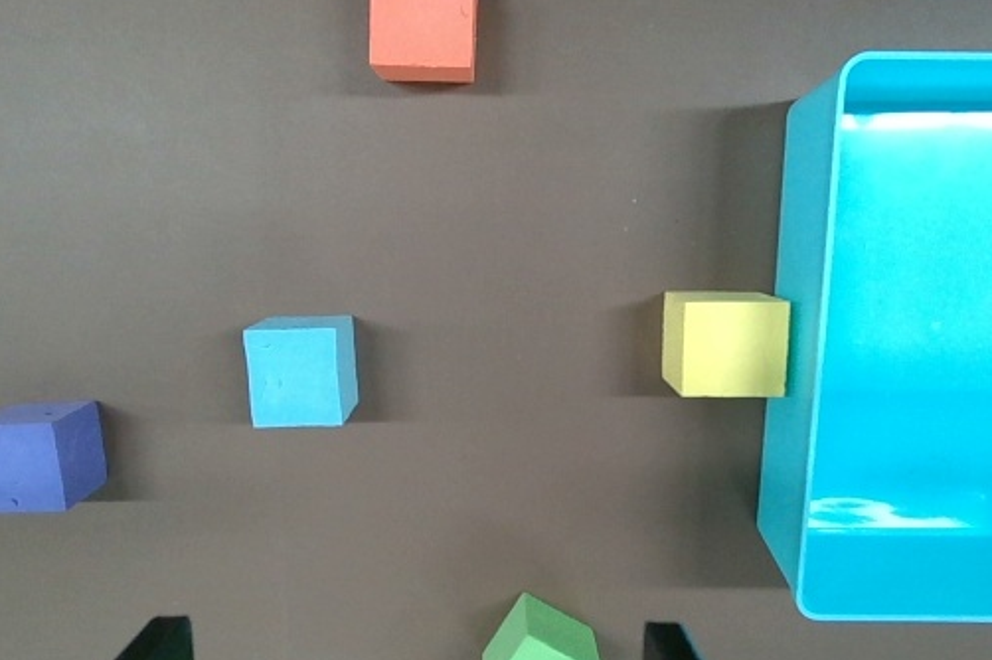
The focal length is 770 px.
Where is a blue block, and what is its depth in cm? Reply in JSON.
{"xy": [32, 455], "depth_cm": 49.1}
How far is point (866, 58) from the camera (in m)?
0.389
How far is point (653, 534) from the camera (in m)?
0.553
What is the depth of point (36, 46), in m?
0.499
